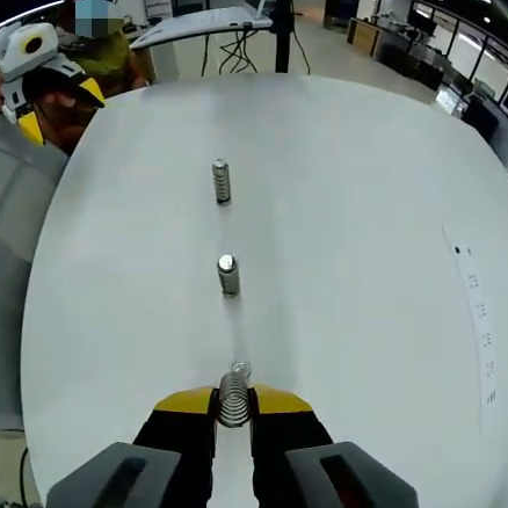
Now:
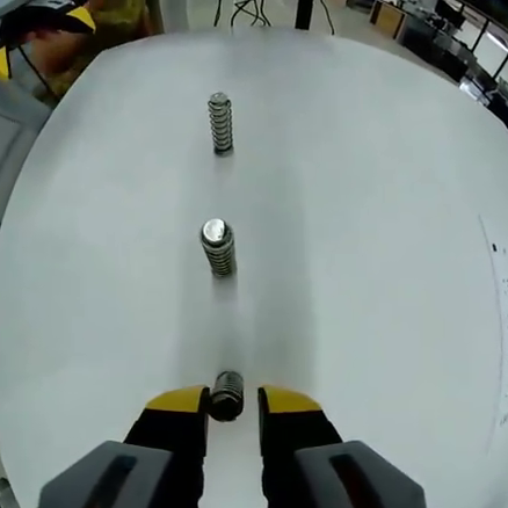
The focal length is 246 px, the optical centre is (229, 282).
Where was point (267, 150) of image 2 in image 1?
[257, 196]
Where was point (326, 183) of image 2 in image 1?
[306, 220]
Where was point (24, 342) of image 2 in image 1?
[60, 361]
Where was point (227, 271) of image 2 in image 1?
[234, 292]
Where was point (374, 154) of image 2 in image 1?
[346, 189]
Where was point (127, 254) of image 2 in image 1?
[152, 285]
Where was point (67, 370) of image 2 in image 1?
[103, 381]
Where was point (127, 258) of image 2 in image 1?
[152, 288]
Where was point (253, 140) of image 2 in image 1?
[246, 189]
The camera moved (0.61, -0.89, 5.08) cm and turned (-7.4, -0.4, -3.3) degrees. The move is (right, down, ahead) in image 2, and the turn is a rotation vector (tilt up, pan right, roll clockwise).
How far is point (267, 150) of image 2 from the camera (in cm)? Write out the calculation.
In image 1: (257, 196)
Lens distortion: too large to triangulate
Depth by eye ≈ 18.7 cm
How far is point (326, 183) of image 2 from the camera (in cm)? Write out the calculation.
In image 1: (306, 220)
Lens distortion: too large to triangulate
Depth by eye ≈ 17.8 cm
